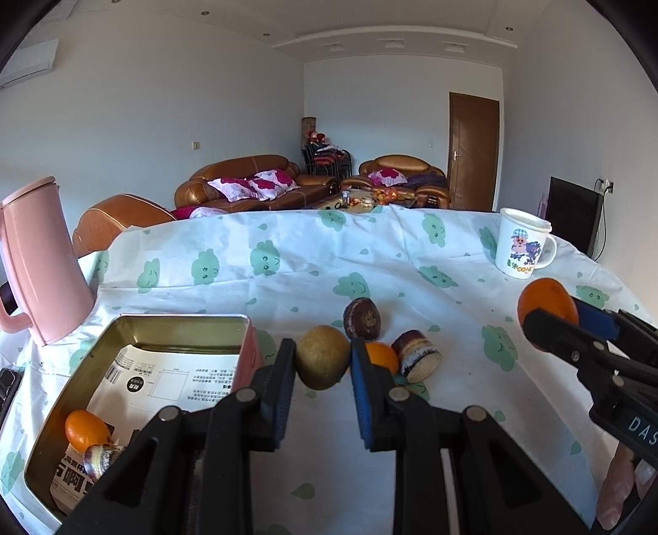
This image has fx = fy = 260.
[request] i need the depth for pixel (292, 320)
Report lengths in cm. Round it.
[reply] Pixel (292, 320) sits about 26 centimetres away.
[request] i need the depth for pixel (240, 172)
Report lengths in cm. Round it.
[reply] Pixel (240, 172) sits about 272 centimetres away.
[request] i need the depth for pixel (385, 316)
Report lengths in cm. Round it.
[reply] Pixel (385, 316) sits about 27 centimetres away.
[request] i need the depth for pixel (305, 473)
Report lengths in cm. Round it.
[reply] Pixel (305, 473) sits about 12 centimetres away.
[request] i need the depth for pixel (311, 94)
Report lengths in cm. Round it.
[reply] Pixel (311, 94) sits about 395 centimetres away.
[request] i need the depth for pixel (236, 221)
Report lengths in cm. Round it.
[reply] Pixel (236, 221) sits about 39 centimetres away.
